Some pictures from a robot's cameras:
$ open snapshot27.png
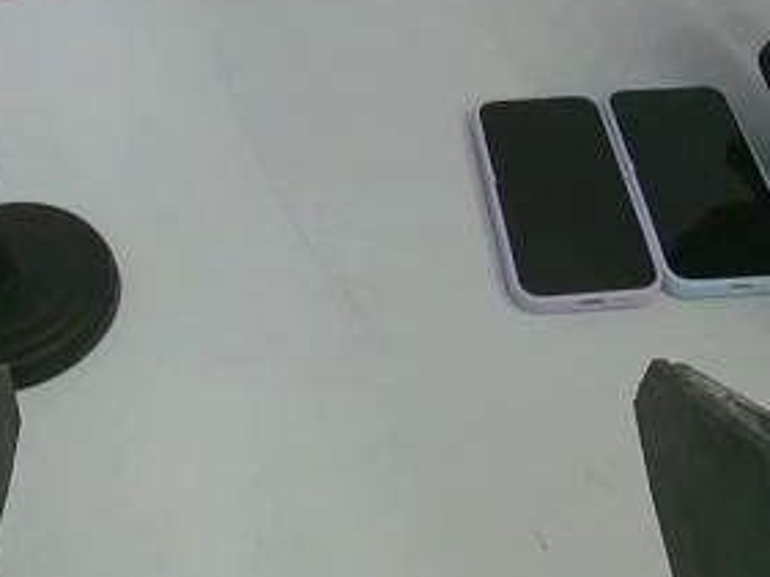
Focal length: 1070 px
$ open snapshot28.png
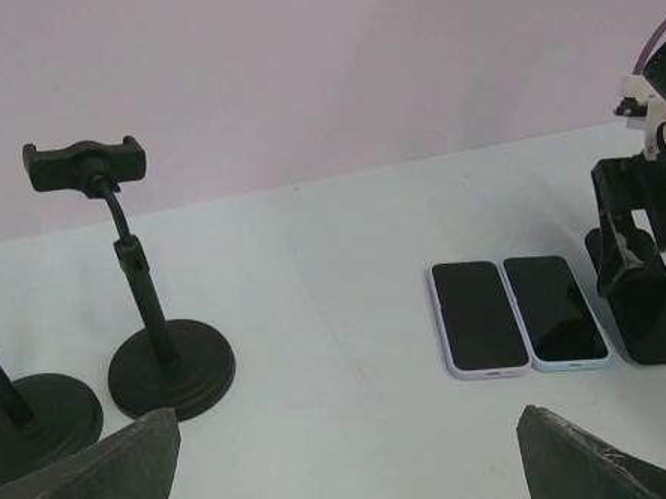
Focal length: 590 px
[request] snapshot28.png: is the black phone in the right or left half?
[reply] Right.
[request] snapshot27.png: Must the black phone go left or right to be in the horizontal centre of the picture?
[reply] Left.
